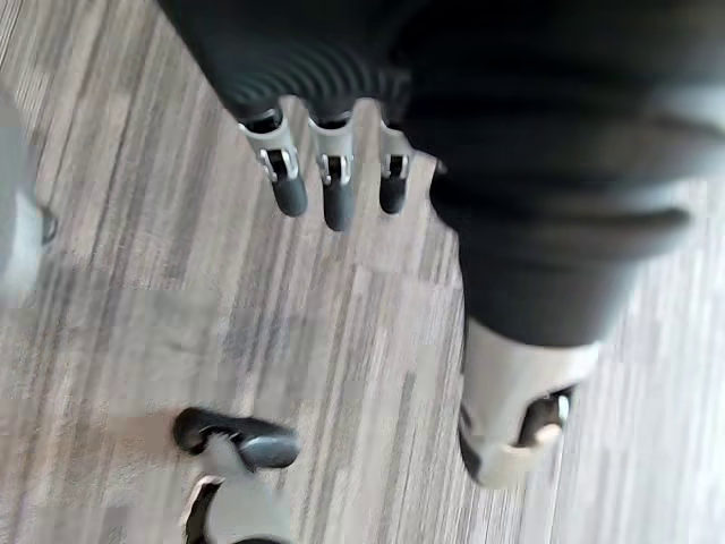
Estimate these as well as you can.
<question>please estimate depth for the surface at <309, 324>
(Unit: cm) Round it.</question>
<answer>60 centimeters.</answer>
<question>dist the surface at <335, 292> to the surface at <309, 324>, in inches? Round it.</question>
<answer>3 inches.</answer>
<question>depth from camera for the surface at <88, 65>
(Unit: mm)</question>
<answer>475 millimeters.</answer>
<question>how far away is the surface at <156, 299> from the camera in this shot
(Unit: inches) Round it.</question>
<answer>20 inches.</answer>
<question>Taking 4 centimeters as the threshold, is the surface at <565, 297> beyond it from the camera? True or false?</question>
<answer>True.</answer>
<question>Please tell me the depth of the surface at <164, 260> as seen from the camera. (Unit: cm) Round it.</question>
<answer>51 centimeters.</answer>
